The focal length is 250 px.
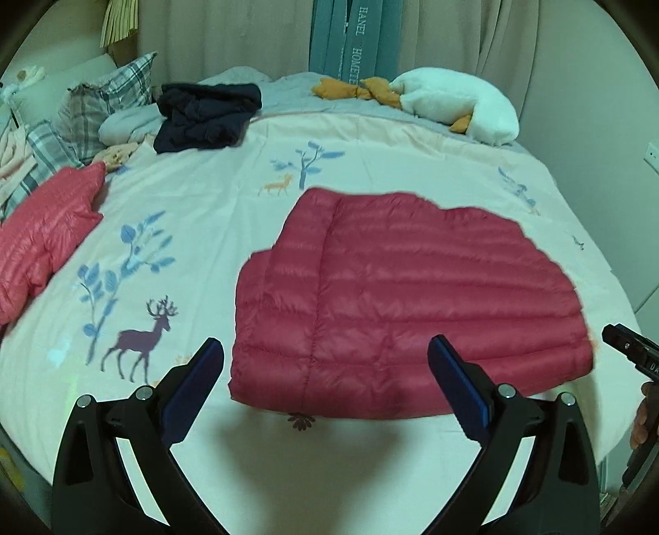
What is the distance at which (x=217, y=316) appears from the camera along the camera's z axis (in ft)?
0.842

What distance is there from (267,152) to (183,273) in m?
0.381

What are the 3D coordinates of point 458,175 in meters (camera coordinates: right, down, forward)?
(0.326, -0.229, 0.541)

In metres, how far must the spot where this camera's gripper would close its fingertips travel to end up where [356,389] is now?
0.066

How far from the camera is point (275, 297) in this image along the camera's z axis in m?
0.204

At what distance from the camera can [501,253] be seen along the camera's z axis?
243mm

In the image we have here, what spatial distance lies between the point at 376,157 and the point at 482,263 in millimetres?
423

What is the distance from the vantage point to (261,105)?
585 mm

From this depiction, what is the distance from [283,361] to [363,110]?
0.703 m

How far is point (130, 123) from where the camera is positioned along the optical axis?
20.55 inches

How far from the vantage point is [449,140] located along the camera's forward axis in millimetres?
603

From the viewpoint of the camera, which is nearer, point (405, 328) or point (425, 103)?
point (405, 328)

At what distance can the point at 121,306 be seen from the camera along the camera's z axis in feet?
0.809

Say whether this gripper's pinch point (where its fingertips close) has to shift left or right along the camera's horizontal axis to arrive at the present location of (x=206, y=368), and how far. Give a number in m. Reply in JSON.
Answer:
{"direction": "left", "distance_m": 0.050}

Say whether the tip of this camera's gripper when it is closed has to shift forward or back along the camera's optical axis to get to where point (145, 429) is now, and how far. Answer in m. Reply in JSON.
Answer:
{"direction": "back", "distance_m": 0.084}

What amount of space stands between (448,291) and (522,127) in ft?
5.469

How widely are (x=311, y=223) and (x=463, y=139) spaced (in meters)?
0.650

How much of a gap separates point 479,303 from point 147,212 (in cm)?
51.4

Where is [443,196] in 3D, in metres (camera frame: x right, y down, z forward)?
(0.239, -0.147, 0.467)

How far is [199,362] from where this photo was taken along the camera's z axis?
8.7cm

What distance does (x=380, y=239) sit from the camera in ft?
0.820

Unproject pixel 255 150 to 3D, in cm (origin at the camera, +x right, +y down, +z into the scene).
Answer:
(-17.2, -28.2, 54.8)

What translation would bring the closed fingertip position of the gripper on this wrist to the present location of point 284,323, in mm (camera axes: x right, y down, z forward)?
(-32, 8, 59)

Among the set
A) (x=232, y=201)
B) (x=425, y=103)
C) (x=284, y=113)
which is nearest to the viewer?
(x=232, y=201)

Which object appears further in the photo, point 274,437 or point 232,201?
point 232,201

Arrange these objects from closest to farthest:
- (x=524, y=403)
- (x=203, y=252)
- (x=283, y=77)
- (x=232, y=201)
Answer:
(x=524, y=403) < (x=203, y=252) < (x=232, y=201) < (x=283, y=77)

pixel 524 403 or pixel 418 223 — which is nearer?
pixel 524 403
